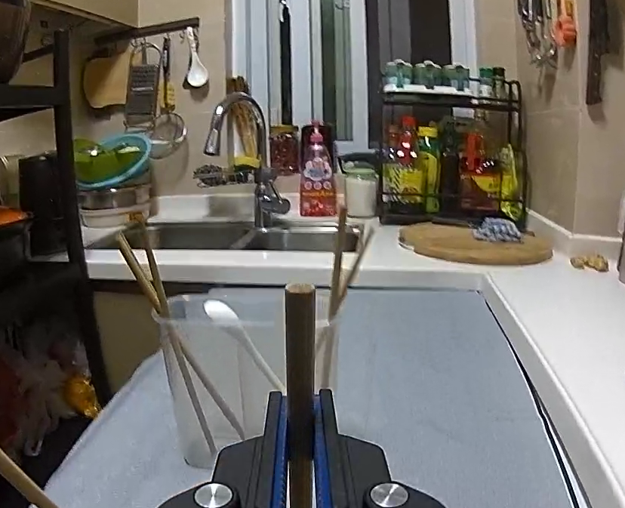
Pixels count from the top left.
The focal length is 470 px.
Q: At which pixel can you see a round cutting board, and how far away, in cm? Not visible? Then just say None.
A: [473, 246], 92.3 centimeters
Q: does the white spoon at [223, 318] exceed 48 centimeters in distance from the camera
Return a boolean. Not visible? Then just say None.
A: false
